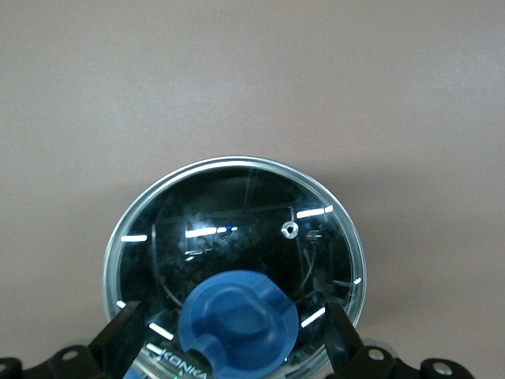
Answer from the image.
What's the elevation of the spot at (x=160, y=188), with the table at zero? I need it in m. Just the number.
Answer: 0.084
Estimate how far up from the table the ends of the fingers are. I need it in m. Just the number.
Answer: 0.122
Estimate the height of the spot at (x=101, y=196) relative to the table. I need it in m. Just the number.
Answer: 0.000
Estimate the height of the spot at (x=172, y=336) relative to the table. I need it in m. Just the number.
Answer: 0.083
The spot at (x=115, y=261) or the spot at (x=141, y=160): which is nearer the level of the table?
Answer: spot at (x=141, y=160)
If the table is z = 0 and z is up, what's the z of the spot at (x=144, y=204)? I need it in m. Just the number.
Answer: 0.084
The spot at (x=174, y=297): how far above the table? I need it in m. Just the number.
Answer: 0.083
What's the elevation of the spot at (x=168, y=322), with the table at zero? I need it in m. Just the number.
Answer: 0.083
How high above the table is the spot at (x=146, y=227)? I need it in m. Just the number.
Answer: 0.081
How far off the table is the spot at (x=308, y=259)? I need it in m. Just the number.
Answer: 0.090
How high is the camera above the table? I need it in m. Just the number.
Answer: 0.277
